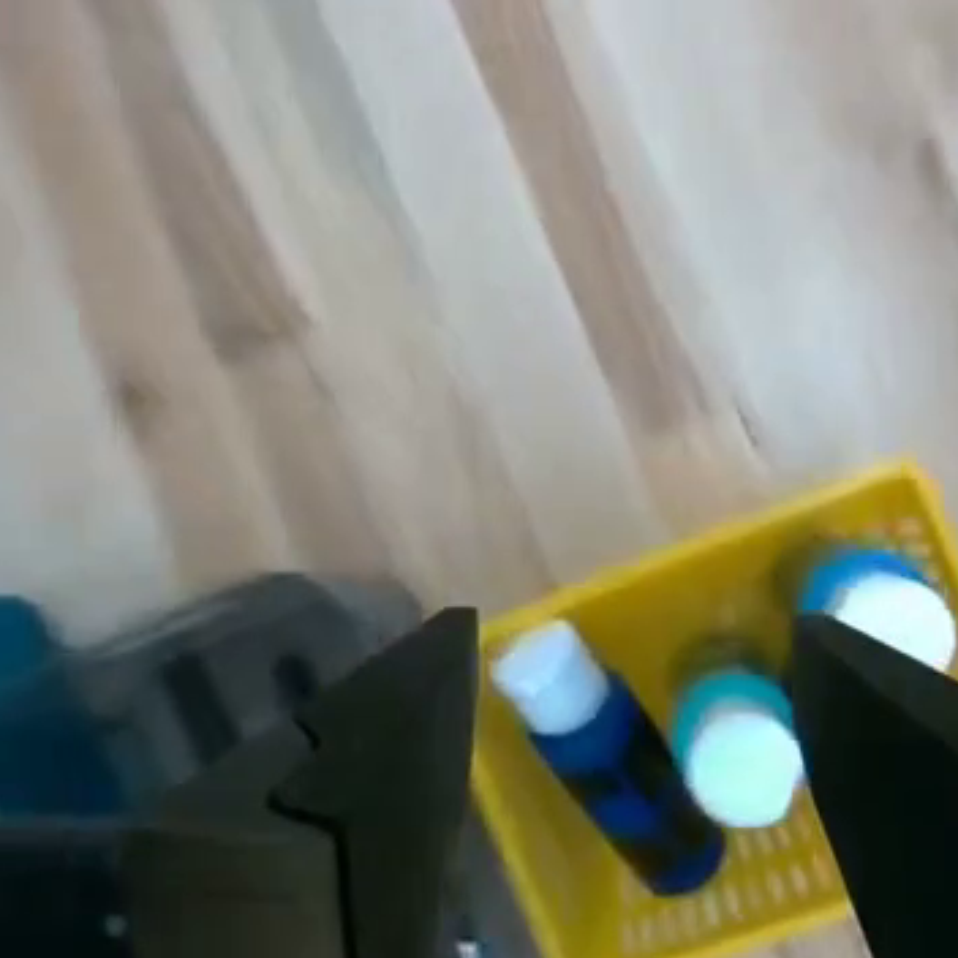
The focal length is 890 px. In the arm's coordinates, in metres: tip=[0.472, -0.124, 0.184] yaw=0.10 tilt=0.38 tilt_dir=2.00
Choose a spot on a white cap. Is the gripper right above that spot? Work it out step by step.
White cap: pixel (548, 676)
Where the gripper would land: (653, 558)
Gap right in the picture ≈ -0.028 m
Gap up in the picture ≈ -0.032 m
Picture right, in the arm's axes = (cos(yaw), sin(yaw)) = (cos(0.10), sin(0.10)) = (0.995, 0.100)
Picture up, in the arm's axes = (-sin(yaw), cos(yaw)) = (-0.100, 0.995)
Move = gap right × picture right + gap up × picture up = -0.028 × (0.995, 0.100) + (-0.032) × (-0.100, 0.995) = (-0.025, -0.035) m
Target = tip + move = (0.472, -0.124) + (-0.025, -0.035) = (0.447, -0.159) m
Length of the move = √((-0.025)² + (-0.035)²) = 0.043 m
Lined up (within 0.02 m)? 0.043 ≥ 0.02, so no
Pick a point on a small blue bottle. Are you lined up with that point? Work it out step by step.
Small blue bottle: pixel (591, 730)
Where the gripper would land: (653, 558)
Gap right in the picture ≈ -0.017 m
Gap up in the picture ≈ -0.049 m
Picture right, in the arm's axes = (cos(yaw), sin(yaw)) = (cos(0.10), sin(0.10)) = (0.995, 0.100)
Picture up, in the arm's axes = (-sin(yaw), cos(yaw)) = (-0.100, 0.995)
Move = gap right × picture right + gap up × picture up = -0.017 × (0.995, 0.100) + (-0.049) × (-0.100, 0.995) = (-0.012, -0.050) m
Target = tip + move = (0.472, -0.124) + (-0.012, -0.050) = (0.460, -0.174) m
Length of the move = √((-0.012)² + (-0.050)²) = 0.051 m
Lined up (within 0.02 m)? 0.051 ≥ 0.02, so no
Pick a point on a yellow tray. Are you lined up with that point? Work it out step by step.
Yellow tray: pixel (616, 929)
Where the gripper would land: (653, 558)
Gap right in the picture ≈ -0.011 m
Gap up in the picture ≈ -0.118 m
Picture right, in the arm's axes = (cos(yaw), sin(yaw)) = (cos(0.10), sin(0.10)) = (0.995, 0.100)
Picture up, in the arm's axes = (-sin(yaw), cos(yaw)) = (-0.100, 0.995)
Move = gap right × picture right + gap up × picture up = -0.011 × (0.995, 0.100) + (-0.118) × (-0.100, 0.995) = (0.001, -0.119) m
Target = tip + move = (0.472, -0.124) + (0.001, -0.119) = (0.473, -0.243) m
Length of the move = √(0.001² + (-0.119)²) = 0.119 m
Lined up (within 0.02 m)? 0.119 ≥ 0.02, so no
